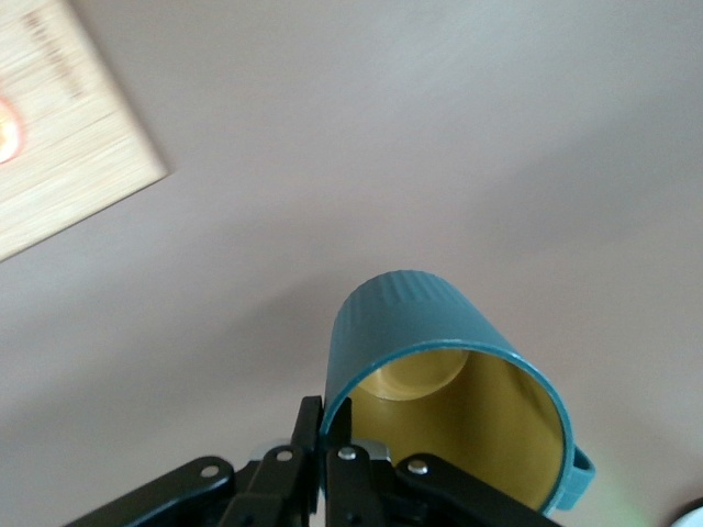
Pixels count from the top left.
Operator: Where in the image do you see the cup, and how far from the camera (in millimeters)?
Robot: (439,340), 123 millimetres
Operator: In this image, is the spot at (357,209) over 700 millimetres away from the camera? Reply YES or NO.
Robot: NO
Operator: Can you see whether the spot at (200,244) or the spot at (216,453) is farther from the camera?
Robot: spot at (216,453)
